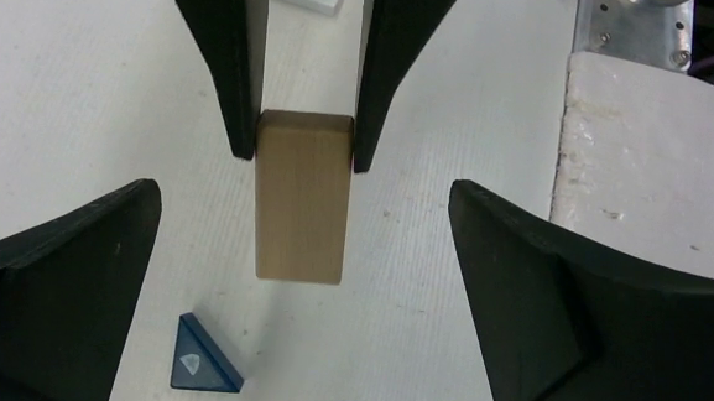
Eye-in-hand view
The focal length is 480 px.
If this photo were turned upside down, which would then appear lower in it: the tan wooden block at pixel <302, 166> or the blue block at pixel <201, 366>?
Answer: the tan wooden block
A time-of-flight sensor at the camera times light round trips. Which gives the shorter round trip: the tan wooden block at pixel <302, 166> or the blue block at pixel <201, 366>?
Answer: the tan wooden block
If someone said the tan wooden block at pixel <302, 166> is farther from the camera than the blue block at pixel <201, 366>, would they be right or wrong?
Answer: wrong
